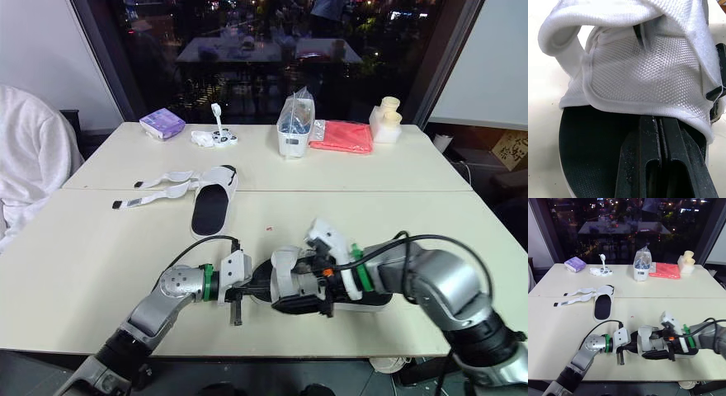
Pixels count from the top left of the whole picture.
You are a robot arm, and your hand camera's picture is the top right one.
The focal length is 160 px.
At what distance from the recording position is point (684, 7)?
65 millimetres

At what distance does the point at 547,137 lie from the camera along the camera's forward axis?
115 mm

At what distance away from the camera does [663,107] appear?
0.07 m

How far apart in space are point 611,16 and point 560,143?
7.8 centimetres

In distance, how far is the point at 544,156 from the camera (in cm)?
10.5

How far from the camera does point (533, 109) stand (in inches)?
5.33

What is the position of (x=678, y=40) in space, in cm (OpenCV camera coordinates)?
(2.7, -3.1, 8.5)

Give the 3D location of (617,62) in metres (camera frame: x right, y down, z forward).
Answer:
(-0.005, -0.020, 0.090)

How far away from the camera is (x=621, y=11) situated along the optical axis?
0.06 m

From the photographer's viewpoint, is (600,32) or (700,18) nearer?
(700,18)

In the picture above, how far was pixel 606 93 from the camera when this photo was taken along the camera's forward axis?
0.09 metres

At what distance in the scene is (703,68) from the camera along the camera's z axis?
0.08 metres

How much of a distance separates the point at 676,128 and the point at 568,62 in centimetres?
7.5

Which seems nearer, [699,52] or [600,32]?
[699,52]

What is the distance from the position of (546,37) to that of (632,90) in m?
0.04

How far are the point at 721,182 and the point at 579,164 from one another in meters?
0.08

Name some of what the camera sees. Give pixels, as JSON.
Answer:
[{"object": "white mesh strap", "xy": [642, 70]}]
